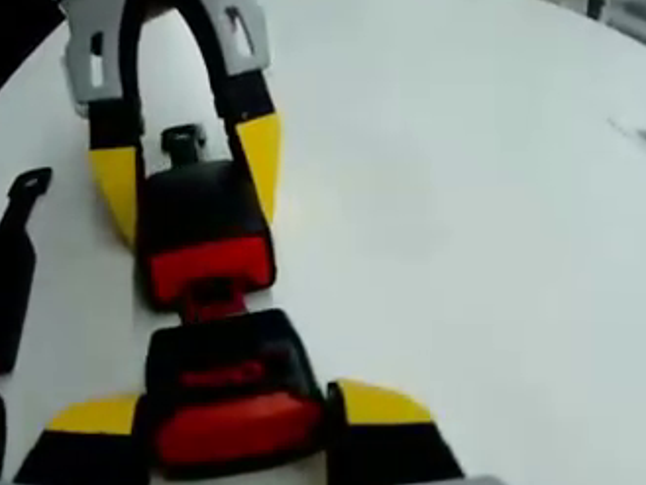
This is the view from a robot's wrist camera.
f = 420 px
The spot at pixel <448, 95> vs the spot at pixel <527, 146>, which is nearer the lens? Tell me briefly. Answer: the spot at pixel <527, 146>
What's the distance from my viewpoint to the spot at pixel <289, 446>? Tell me briefly. Answer: Close to 104 mm.
need distance the spot at pixel <354, 311> to the spot at pixel <289, 446>
Tell me briefly. Answer: 66 mm
Next, the distance between the spot at pixel <301, 213> and the spot at pixel <564, 289>. Tell me briefly. Answer: Roughly 134 mm in a straight line.
Depth estimate for the spot at pixel <354, 311>, please. Tell me briefly. Answer: Maybe 160 mm.
